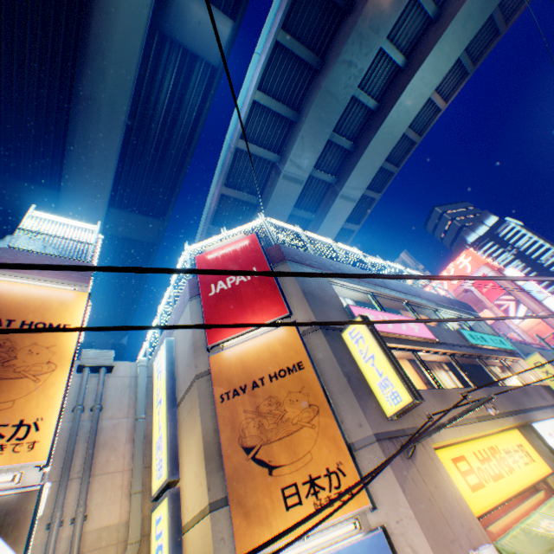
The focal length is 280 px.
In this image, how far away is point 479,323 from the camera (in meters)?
17.9

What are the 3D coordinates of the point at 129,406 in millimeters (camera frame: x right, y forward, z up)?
(-5174, 9711, -4537)

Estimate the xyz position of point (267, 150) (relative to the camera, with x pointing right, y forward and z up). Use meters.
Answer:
(-0.66, 20.16, 9.23)

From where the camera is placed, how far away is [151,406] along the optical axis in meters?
10.1

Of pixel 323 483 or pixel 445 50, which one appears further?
pixel 445 50

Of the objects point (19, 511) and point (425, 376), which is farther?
point (425, 376)

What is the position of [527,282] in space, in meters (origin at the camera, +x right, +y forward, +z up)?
(39.66, 43.84, -0.89)

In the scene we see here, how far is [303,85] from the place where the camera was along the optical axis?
1798 cm

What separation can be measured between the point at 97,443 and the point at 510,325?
54.4 meters

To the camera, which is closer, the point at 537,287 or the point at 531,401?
the point at 531,401

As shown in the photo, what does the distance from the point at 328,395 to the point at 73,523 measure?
7328 mm

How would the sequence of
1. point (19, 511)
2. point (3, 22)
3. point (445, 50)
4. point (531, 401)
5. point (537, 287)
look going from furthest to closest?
point (537, 287), point (445, 50), point (3, 22), point (531, 401), point (19, 511)

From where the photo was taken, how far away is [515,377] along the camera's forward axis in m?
15.0

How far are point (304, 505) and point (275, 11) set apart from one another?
22.5 m

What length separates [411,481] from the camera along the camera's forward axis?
5.52 meters

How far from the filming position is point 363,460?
5680 mm

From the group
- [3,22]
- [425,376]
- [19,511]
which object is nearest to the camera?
[19,511]

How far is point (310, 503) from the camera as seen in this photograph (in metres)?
5.28

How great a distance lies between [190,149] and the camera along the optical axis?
1977 centimetres

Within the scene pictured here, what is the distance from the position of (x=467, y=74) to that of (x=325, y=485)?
27.9 meters

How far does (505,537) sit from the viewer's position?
18.6 feet

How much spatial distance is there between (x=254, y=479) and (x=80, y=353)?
96.9 ft

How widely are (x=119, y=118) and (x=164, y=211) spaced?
751 cm
